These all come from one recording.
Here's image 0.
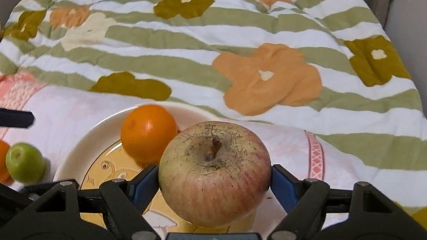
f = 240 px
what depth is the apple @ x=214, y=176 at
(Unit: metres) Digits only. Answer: 0.115
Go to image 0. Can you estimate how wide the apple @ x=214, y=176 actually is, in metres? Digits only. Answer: 0.061
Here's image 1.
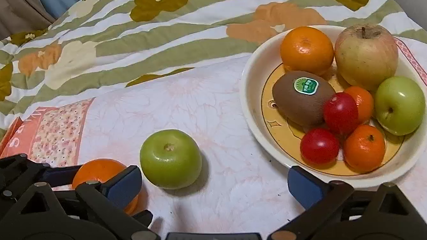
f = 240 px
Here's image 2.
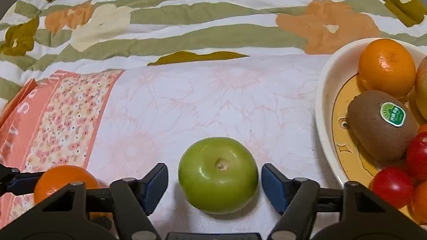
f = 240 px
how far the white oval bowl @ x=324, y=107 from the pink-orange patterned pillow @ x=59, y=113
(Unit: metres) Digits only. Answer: 0.292
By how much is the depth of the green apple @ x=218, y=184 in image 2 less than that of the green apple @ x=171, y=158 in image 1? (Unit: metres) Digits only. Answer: 0.047
